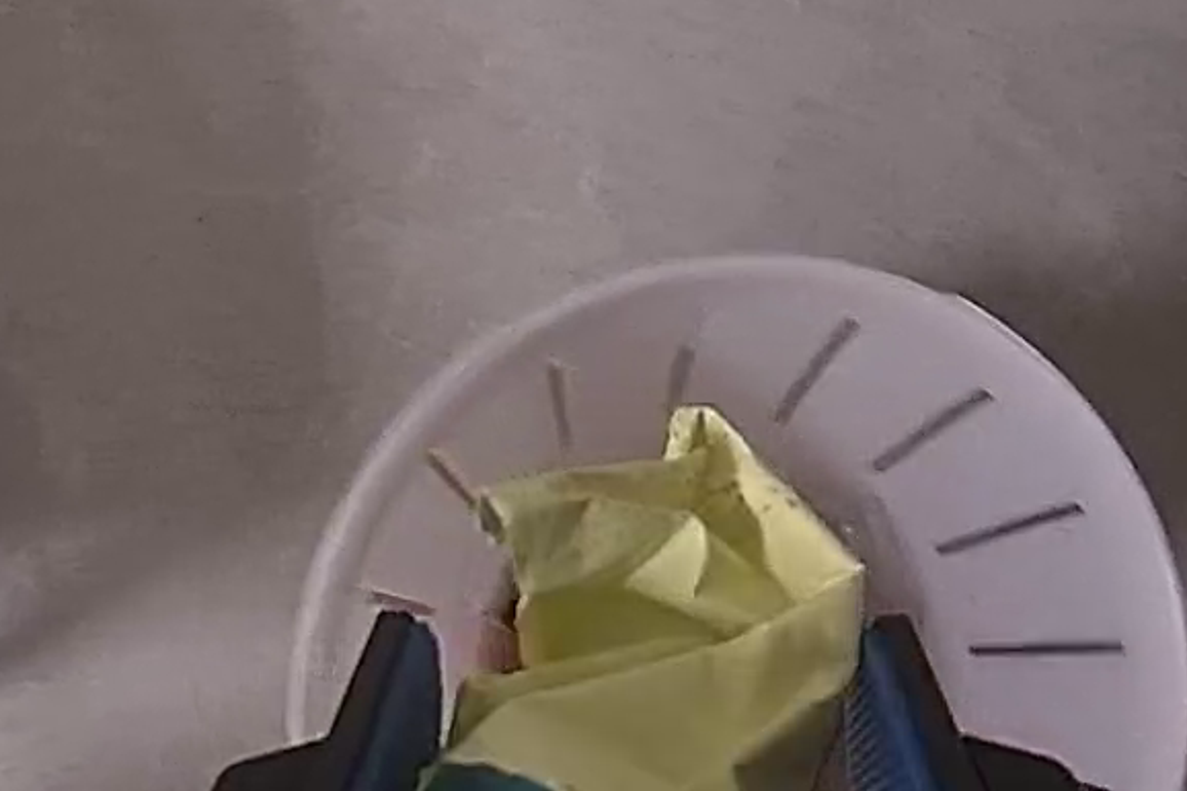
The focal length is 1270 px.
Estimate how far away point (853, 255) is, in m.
0.909
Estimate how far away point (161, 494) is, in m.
0.833
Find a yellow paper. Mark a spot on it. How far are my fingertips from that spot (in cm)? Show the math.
Where the fingertips would meet: pixel (641, 693), depth ≈ 13.1 cm
Yellow paper: pixel (688, 613), depth ≈ 11.7 cm
Forward = object depth - fingertip depth = 11.7 - 13.1 = -1.4 cm
Right of the fingertips ≈ 0.5 cm
Down from the fingertips ≈ -1.1 cm
Straight-line distance = sqrt(forward^2 + right^2 + down^2) = sqrt((-1.4)^2 + 0.5^2 + (-1.1)^2) = 1.8 cm
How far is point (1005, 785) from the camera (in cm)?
9.1
